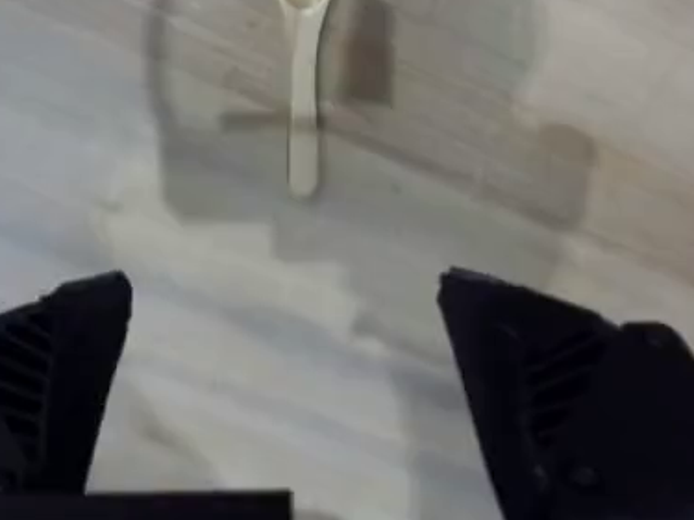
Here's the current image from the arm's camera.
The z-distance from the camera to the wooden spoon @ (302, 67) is 29 cm.
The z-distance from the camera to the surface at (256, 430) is 38 cm.
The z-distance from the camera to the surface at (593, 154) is 31 cm.
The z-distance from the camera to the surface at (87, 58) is 28 cm.
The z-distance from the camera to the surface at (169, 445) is 38 cm.
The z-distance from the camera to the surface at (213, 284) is 34 cm.
